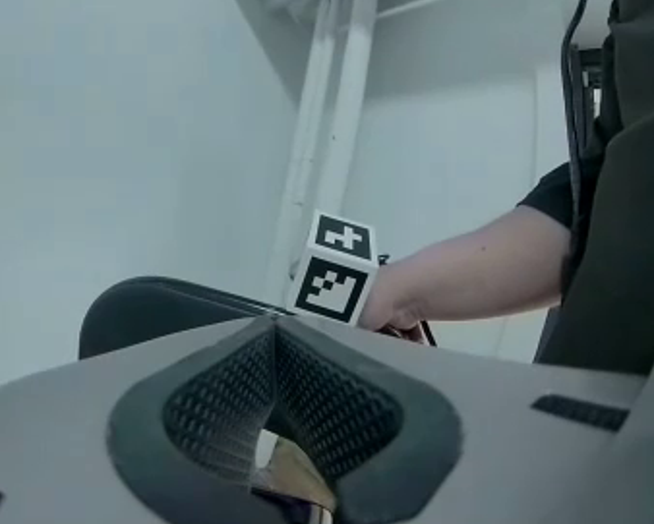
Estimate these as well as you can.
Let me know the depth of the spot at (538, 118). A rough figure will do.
about 710 millimetres
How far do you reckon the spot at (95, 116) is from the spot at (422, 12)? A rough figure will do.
about 1342 millimetres
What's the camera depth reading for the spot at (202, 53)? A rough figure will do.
about 915 millimetres
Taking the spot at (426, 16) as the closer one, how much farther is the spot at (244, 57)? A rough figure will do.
about 172 millimetres
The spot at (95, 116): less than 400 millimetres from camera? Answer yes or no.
no
